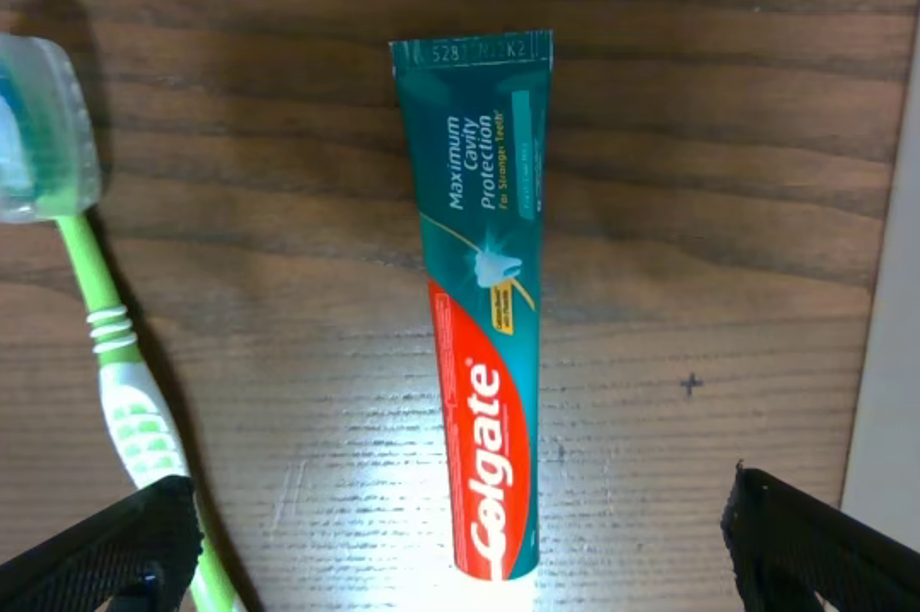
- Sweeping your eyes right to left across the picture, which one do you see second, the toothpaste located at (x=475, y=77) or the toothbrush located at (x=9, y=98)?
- The toothbrush.
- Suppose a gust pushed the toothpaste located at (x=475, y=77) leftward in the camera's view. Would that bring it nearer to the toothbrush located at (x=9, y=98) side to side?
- Yes.
